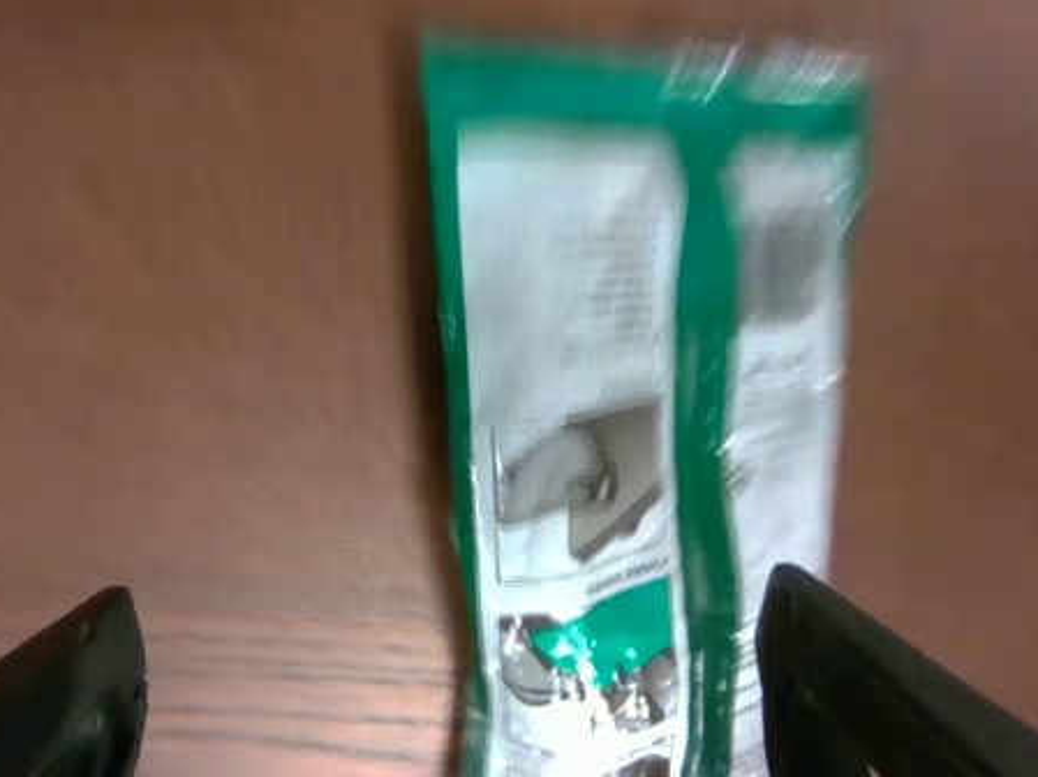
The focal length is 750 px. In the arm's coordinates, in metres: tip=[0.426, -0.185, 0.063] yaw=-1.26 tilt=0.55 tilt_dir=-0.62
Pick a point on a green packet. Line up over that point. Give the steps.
Green packet: pixel (648, 174)
Spot straight below the gripper: (268, 470)
Offset right in the image ≈ 0.088 m
Offset up in the image ≈ 0.066 m
Image right, in the arm's axes = (cos(yaw), sin(yaw)) = (cos(-1.26), sin(-1.26)) = (0.306, -0.952)
Image up, in the arm's axes = (-sin(yaw), cos(yaw)) = (0.952, 0.306)
Move = offset right * image right + offset up * image up = 0.088 * (0.306, -0.952) + 0.066 * (0.952, 0.306) = (0.090, -0.064) m
New position = tip + move = (0.426, -0.185) + (0.090, -0.064) = (0.516, -0.249) m
Length of the move = sqrt(0.090^2 + (-0.064)^2) = 0.110 m
Lined up before moving (within 0.02 m)? 0.110 >= 0.02, so no
